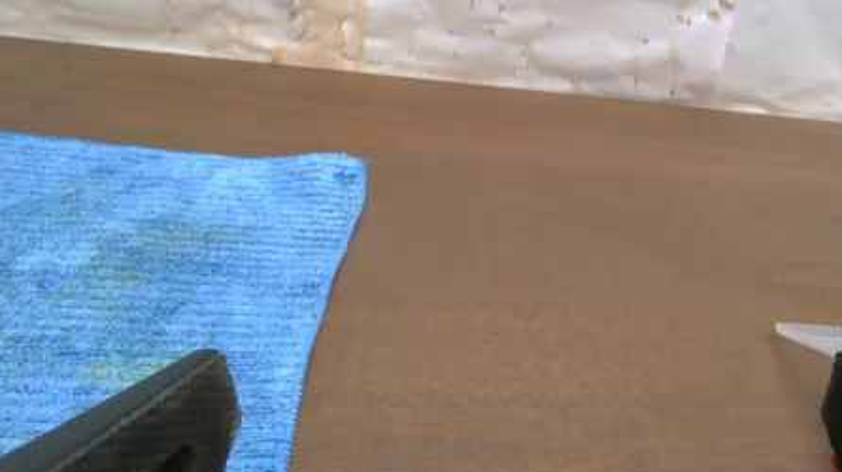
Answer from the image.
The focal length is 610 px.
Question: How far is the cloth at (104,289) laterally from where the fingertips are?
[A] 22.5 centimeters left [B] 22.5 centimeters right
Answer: [A] 22.5 centimeters left

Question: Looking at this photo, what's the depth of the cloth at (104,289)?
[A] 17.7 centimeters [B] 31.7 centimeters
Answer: [B] 31.7 centimeters

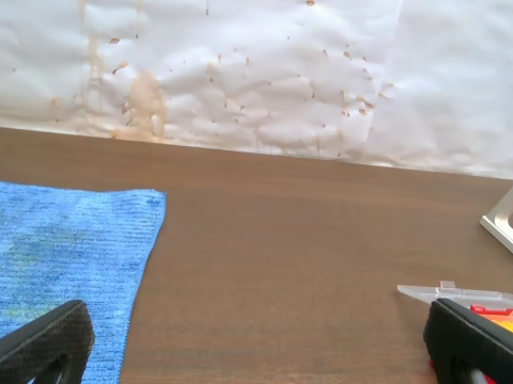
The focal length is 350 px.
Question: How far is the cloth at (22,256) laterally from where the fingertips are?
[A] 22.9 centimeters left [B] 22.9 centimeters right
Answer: [A] 22.9 centimeters left

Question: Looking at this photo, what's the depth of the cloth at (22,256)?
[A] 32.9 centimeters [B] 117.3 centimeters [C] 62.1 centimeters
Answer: [A] 32.9 centimeters

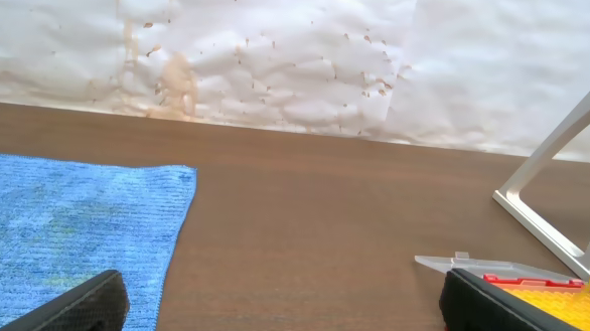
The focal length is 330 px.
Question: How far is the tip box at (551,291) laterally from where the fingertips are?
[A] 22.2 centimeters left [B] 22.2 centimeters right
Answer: [B] 22.2 centimeters right

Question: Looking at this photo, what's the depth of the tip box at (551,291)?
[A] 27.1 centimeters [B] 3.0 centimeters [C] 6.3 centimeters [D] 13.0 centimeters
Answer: [A] 27.1 centimeters

